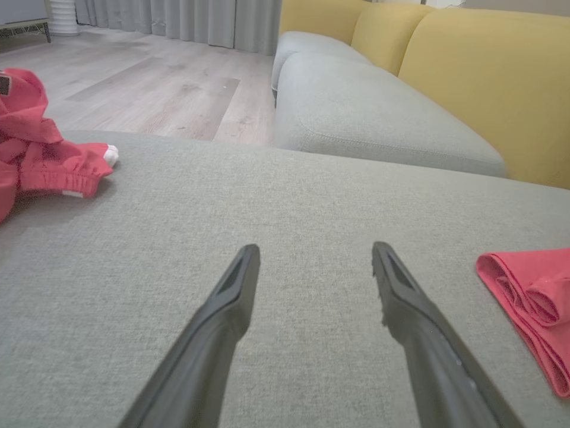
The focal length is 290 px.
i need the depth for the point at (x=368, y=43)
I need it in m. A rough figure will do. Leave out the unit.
2.0

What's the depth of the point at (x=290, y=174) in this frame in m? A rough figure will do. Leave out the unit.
0.4

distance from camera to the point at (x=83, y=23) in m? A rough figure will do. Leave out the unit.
3.3

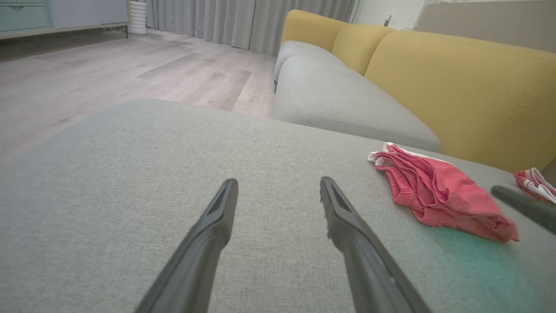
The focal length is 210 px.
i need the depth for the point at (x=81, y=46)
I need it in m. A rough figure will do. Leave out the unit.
1.9

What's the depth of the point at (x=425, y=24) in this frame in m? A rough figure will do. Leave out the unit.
1.5

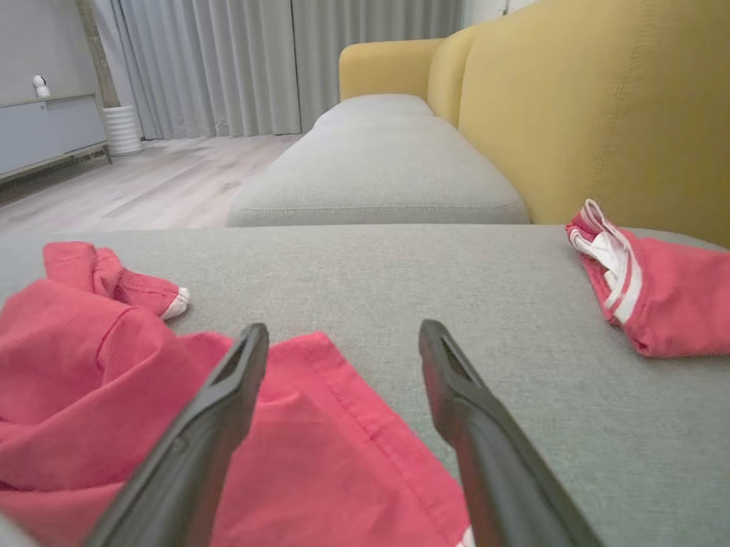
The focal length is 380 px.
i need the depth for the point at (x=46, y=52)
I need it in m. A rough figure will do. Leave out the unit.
2.6

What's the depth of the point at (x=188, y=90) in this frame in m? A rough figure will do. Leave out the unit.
3.6

